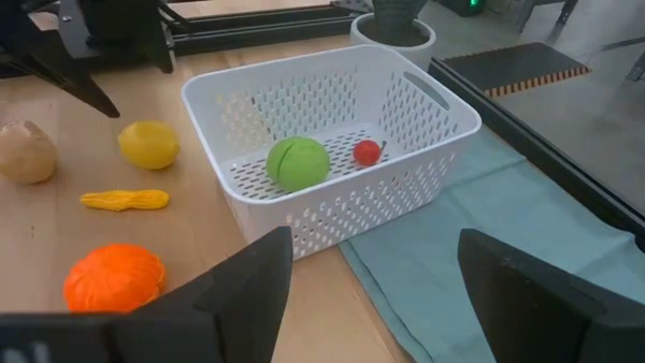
**Which way should a wrist camera swing, right or left, to re-center its view from the green ball at <297, 157> to the lemon at <148, 140>?**
left

**Spin the picture half a turn in its own plane. Which side of the green ball at <297, 157> is the lemon at <148, 140> on then, left or right?**
right

